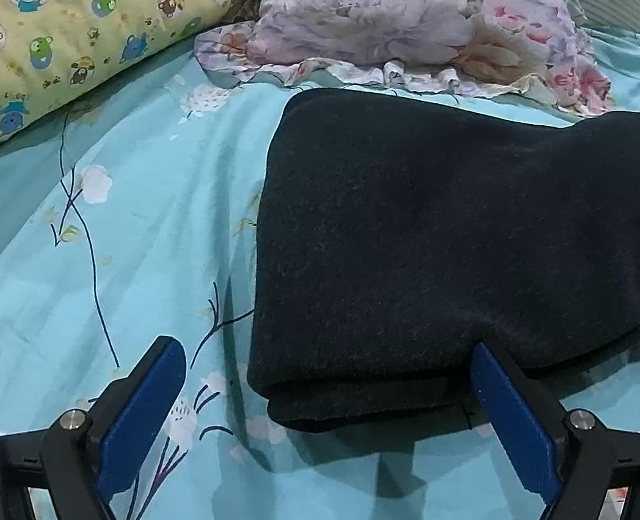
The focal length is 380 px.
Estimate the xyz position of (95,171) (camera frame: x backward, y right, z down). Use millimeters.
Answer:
(-236, -166, -62)

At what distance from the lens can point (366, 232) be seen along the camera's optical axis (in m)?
0.134

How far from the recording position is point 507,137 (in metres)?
0.172

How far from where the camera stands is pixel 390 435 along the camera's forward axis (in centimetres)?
14.1

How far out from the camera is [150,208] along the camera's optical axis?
0.227 metres

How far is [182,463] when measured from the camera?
0.128m

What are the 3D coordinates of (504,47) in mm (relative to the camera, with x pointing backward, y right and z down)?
(-304, 188, -213)

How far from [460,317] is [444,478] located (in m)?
0.070

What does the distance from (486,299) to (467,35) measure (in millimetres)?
306

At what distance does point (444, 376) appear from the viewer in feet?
0.377

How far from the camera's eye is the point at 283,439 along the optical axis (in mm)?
141

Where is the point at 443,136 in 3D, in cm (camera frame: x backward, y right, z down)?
(-16.6, 5.9, -5.8)

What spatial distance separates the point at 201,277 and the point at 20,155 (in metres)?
0.222

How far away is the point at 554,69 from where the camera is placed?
30.7 centimetres

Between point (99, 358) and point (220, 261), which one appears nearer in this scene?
point (99, 358)

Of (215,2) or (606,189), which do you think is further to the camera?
(215,2)

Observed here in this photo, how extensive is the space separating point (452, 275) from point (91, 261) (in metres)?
0.196

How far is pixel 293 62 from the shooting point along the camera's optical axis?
34.7 cm

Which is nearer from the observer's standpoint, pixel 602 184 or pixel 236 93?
pixel 602 184

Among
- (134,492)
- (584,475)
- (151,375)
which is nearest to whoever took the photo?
(584,475)

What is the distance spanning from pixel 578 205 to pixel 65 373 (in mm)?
260

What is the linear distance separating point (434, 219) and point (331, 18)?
0.286 metres

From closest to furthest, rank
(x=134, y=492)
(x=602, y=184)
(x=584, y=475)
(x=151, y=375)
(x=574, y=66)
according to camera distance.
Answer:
(x=584, y=475), (x=151, y=375), (x=134, y=492), (x=602, y=184), (x=574, y=66)
